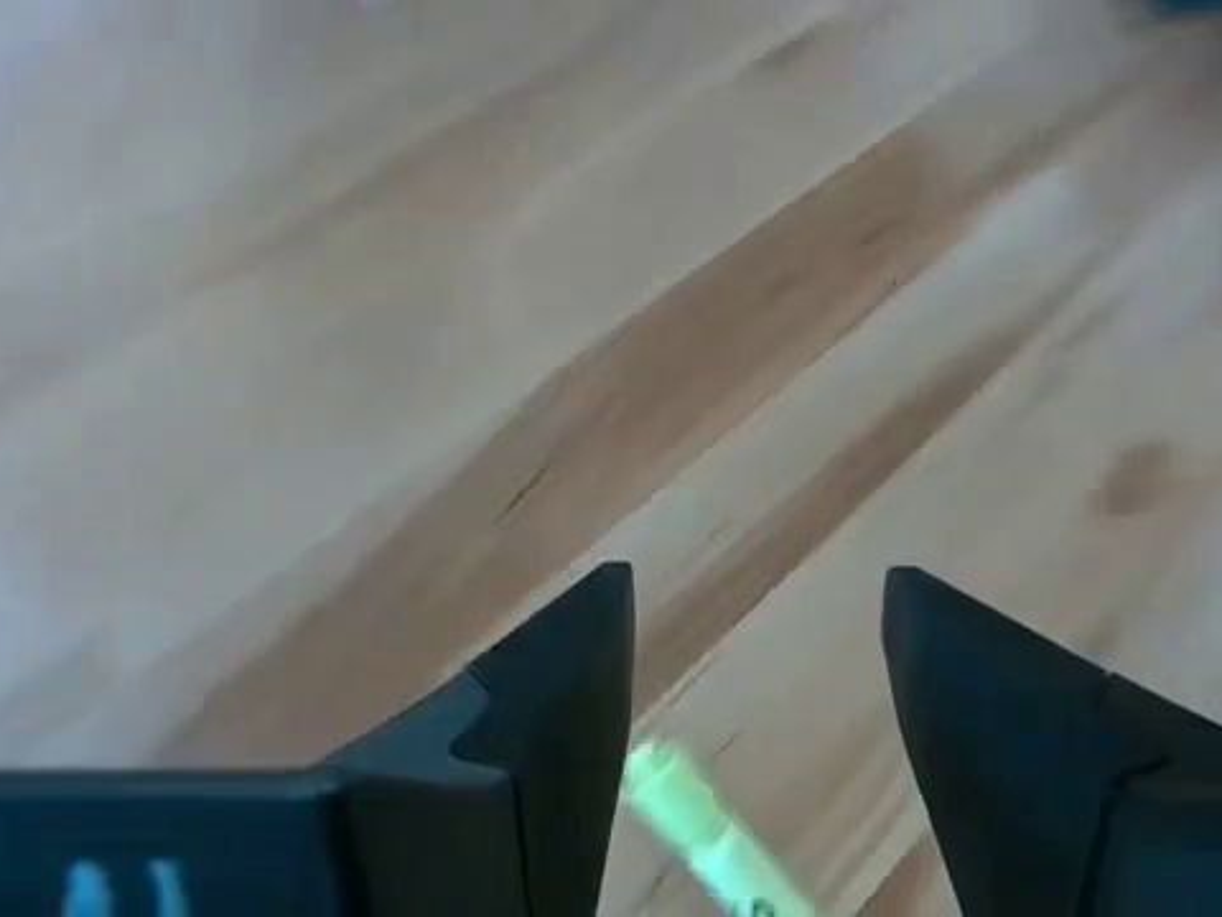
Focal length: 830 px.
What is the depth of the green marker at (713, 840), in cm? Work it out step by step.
Real size ≈ 1.7 cm
Edge pixels: (688, 862), (737, 821)
Apparent size = √((737 - 688)² + (862 - 821)²) = 64 px
Depth = focal length × real size / apparent size = 830 × 1.7 / 64 = 22.0 cm
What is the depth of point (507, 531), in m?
0.22
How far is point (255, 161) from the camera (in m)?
0.21
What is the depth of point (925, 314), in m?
0.28
